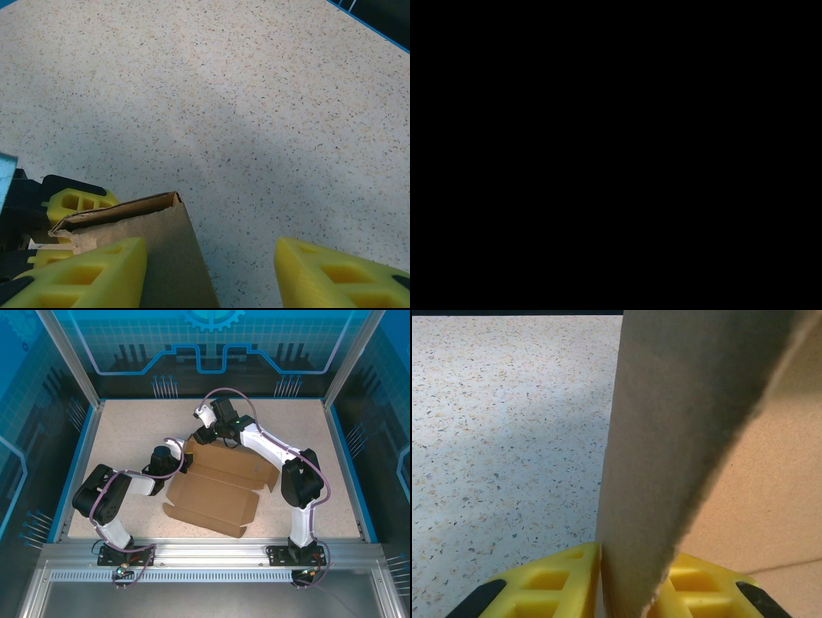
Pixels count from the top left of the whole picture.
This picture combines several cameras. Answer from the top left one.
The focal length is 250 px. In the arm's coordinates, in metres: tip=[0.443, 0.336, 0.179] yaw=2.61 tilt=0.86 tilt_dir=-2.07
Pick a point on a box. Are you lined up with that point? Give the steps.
Box: pixel (159, 250)
Where the gripper would land if it went straight down: (216, 257)
Offset right in the picture: about -0.020 m
Offset up in the picture: about 0.000 m
Picture right, in the arm's axes = (cos(yaw), sin(yaw)) = (cos(2.61), sin(2.61)) = (-0.862, 0.507)
Picture up, in the arm's axes = (-sin(yaw), cos(yaw)) = (-0.507, -0.862)
Move = offset right * picture right + offset up * picture up = -0.020 * (-0.862, 0.507) + 0.000 * (-0.507, -0.862) = (0.017, -0.010) m
Target = tip + move = (0.443, 0.336) + (0.017, -0.010) = (0.460, 0.326) m
Distance to move = sqrt(0.017^2 + (-0.010)^2) = 0.01972 m
Lined up (within 0.02 m)? 0.01972 < 0.02, so yes
